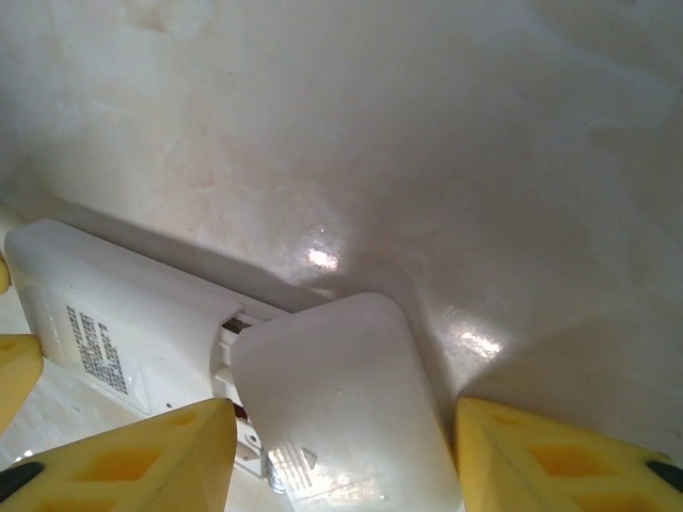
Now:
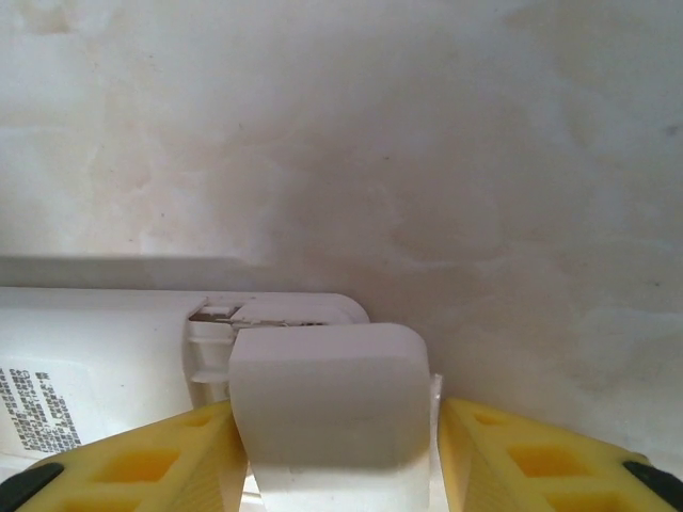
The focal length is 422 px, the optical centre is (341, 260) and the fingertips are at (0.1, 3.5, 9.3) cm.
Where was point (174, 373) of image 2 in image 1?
[202, 364]
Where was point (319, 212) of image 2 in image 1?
[359, 260]
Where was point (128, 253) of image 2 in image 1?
[186, 239]
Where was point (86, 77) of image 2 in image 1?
[172, 77]
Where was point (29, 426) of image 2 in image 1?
[89, 357]
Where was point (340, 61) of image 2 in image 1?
[412, 128]
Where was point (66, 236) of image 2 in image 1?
[138, 208]
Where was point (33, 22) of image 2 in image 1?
[133, 15]
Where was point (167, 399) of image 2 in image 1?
[193, 380]
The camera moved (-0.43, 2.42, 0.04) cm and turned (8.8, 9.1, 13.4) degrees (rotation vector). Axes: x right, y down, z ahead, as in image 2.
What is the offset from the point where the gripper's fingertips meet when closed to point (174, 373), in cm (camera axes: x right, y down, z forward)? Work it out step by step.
Same point in image 1: (202, 364)
Lens distortion: small
Corrected for the turn = (202, 364) rotated by (-8.8, -9.1, -13.4) degrees = (153, 488)
Parallax in y = 488 - 373 = 115 px
Pixels from centre = 488 - 260 = 228 px
Depth = (focal length · move down - pixels from centre · move ahead) / parallax = (422 · 2.42 - 228 · 0.04) / 115 = (1021.24 - 9.12) / 115 = 1012.12 / 115 = 8.8 cm
Right of the camera = (x - centre x) · depth / focal length = (174 - 341) · 8.8 / 422 = -3.5 cm
Down from the camera = (y - centre y) · depth / focal length = (373 - 260) · 8.8 / 422 = 2.4 cm
Offset = (right, down, depth) - fingertips = (-3.5, 2.4, 8.8) - (0.1, 3.5, 9.3) = (-3.6, -1.1, -0.5) cm
Between the fingers? maybe
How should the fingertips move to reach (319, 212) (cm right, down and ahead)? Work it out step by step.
Same point in image 1: (359, 260)
Lens distortion: small
Corrected for the turn = (359, 260) rotated by (-8.8, -9.1, -13.4) degrees = (299, 329)
Parallax in y = 329 - 212 = 117 px
Pixels from centre = 329 - 260 = 69 px
Depth = (focal length · move down - pixels from centre · move ahead) / parallax = (422 · 2.42 - 69 · 0.04) / 117 = (1021.24 - 2.76) / 117 = 1018.48 / 117 = 8.7 cm
Right of the camera = (x - centre x) · depth / focal length = (319 - 341) · 8.7 / 422 = -0.5 cm
Down from the camera = (y - centre y) · depth / focal length = (212 - 260) · 8.7 / 422 = -1.0 cm
Offset = (right, down, depth) - fingertips = (-0.5, -1.0, 8.7) - (0.1, 3.5, 9.3) = (-0.6, -4.5, -0.6) cm
Between the fingers? no
